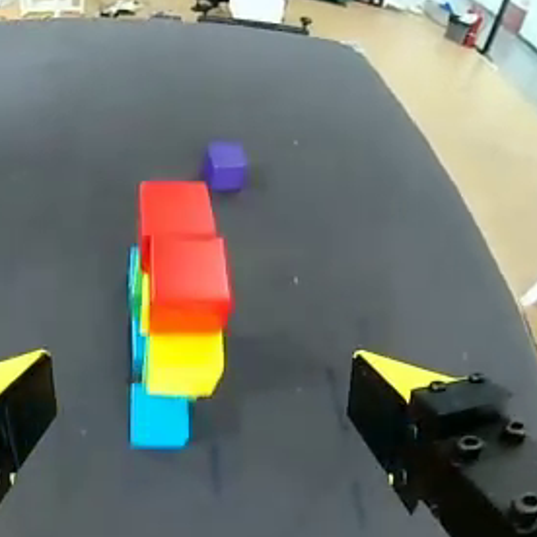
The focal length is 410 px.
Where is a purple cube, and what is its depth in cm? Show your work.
Pixel: (222, 164)
Edges: (225, 141), (225, 191)
Span in the image = 191 - 141 = 50 px
Real span ≈ 4.4 cm
Depth = focal length · real span / span in the image = 410 · 4.4 / 50 = 36.1 cm
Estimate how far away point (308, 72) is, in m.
0.546
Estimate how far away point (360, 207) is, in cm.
37.0
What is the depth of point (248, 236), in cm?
32.7
